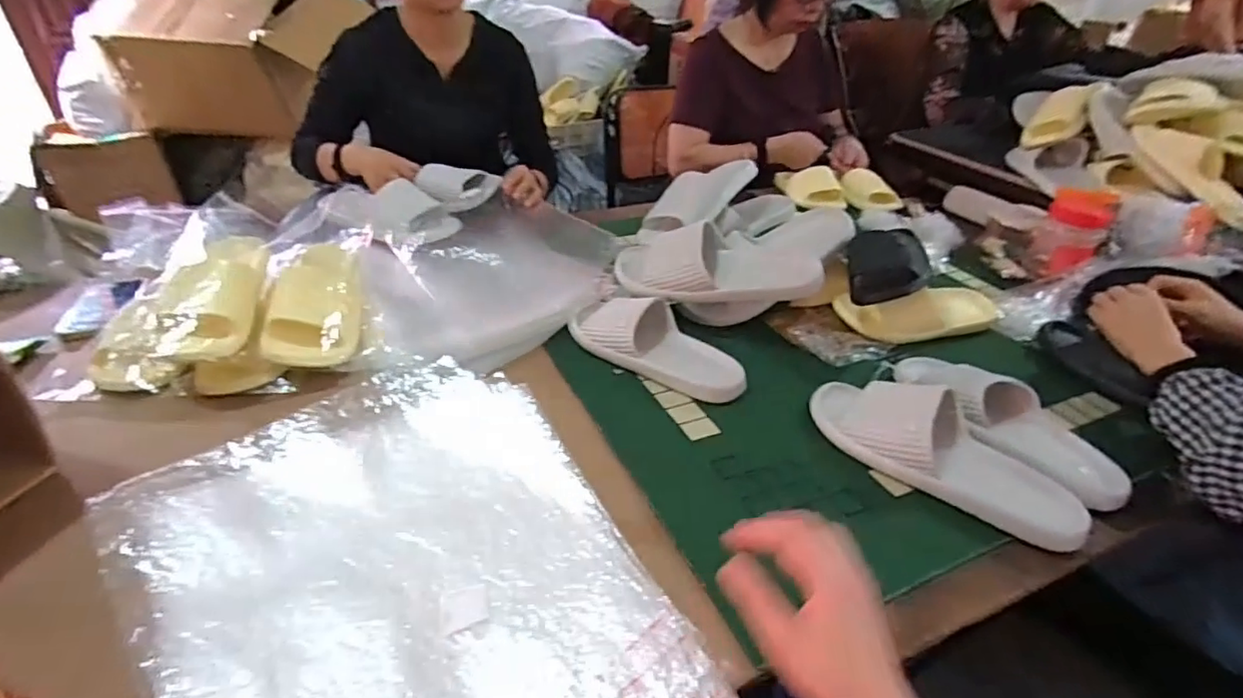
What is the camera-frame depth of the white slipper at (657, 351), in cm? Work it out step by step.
Edge pixels: (578, 313), (747, 385)
Real size across the line of sight ≈ 24.4 cm
Size in the image = sqrt((747 - 578)^2 + (385 - 313)^2) = 184 px
Focal length ≈ 610 px
Depth = focal length * real size / size in the image = 610 * 24.4 / 184 = 80.9 cm
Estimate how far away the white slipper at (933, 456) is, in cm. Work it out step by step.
Edge pixels: (816, 390), (1092, 520)
Real size across the line of sight ≈ 32.7 cm
Size in the image = sqrt((1092 - 816)^2 + (520 - 390)^2) = 305 px
Depth = focal length * real size / size in the image = 610 * 32.7 / 305 = 65.4 cm
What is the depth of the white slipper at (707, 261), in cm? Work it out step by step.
Edge pixels: (614, 261), (822, 263)
Real size across the line of sight ≈ 30.0 cm
Size in the image = sqrt((822 - 614)^2 + (263 - 261)^2) = 208 px
Depth = focal length * real size / size in the image = 610 * 30.0 / 208 = 88.0 cm
